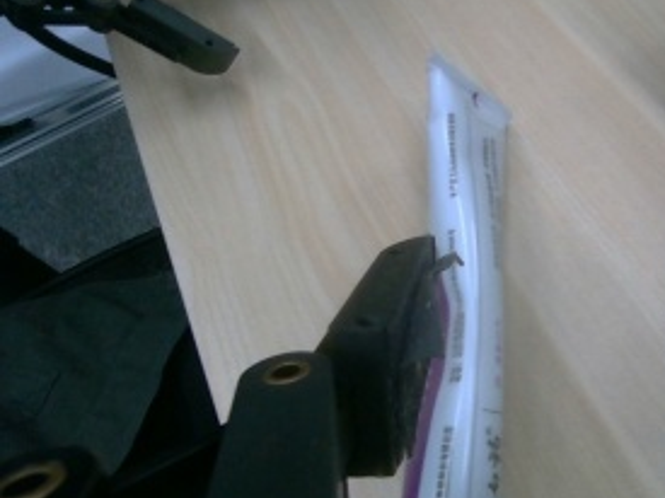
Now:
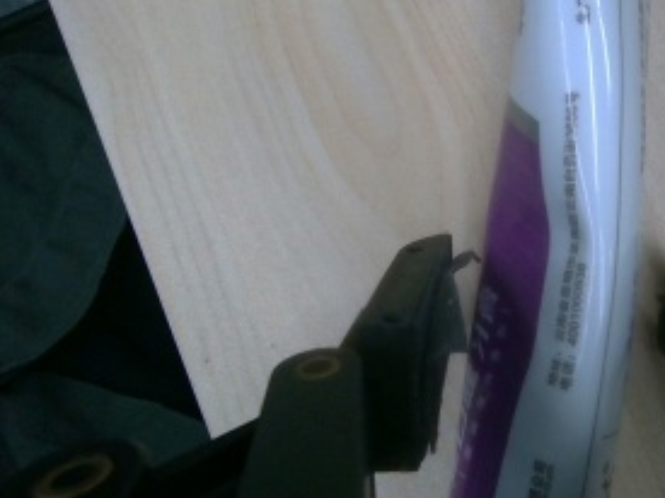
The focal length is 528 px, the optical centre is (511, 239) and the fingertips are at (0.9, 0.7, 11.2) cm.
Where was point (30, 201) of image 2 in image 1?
[84, 384]
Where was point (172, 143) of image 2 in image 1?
[230, 301]
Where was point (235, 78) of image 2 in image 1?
[271, 258]
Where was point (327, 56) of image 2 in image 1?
[327, 239]
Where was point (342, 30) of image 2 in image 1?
[336, 223]
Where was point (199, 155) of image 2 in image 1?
[245, 305]
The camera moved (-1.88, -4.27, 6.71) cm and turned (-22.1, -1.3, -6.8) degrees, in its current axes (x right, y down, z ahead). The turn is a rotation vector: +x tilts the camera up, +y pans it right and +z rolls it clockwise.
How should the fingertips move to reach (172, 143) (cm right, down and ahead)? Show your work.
Same point in image 1: (230, 301)
Lens distortion: small
With the camera's turn undone = (230, 301) rotated by (22.1, 1.3, 6.8) degrees = (241, 60)
Shift in y = 60 - 143 = -83 px
Pixels from centre = 60 - 239 = -179 px
Depth = (focal length * move down - pixels from centre * move ahead) / shift = (528 * (-4.27) - (-179) * 6.71) / (-83) = (-2254.56 - (-1201.09)) / (-83) = -1053.47 / (-83) = 12.7 cm
Right of the camera = (x - centre x) * depth / focal length = (172 - 511) * 12.7 / 528 = -8.2 cm
Down from the camera = (y - centre y) * depth / focal length = (143 - 239) * 12.7 / 528 = -2.3 cm
Offset = (right, down, depth) - fingertips = (-8.2, -2.3, 12.7) - (0.9, 0.7, 11.2) = (-9.1, -3.0, 1.5) cm
Would closing now pinch that exact spot? no
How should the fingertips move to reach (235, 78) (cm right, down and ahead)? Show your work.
Same point in image 1: (271, 258)
Lens distortion: small
With the camera's turn undone = (271, 258) rotated by (22.1, 1.3, 6.8) degrees = (280, 17)
Shift in y = 17 - 78 = -61 px
Pixels from centre = 17 - 239 = -222 px
Depth = (focal length * move down - pixels from centre * move ahead) / shift = (528 * (-4.27) - (-222) * 6.71) / (-61) = (-2254.56 - (-1489.62)) / (-61) = -764.94 / (-61) = 12.5 cm
Right of the camera = (x - centre x) * depth / focal length = (235 - 511) * 12.5 / 528 = -6.5 cm
Down from the camera = (y - centre y) * depth / focal length = (78 - 239) * 12.5 / 528 = -3.8 cm
Offset = (right, down, depth) - fingertips = (-6.5, -3.8, 12.5) - (0.9, 0.7, 11.2) = (-7.4, -4.5, 1.3) cm
Would closing now pinch that exact spot? no
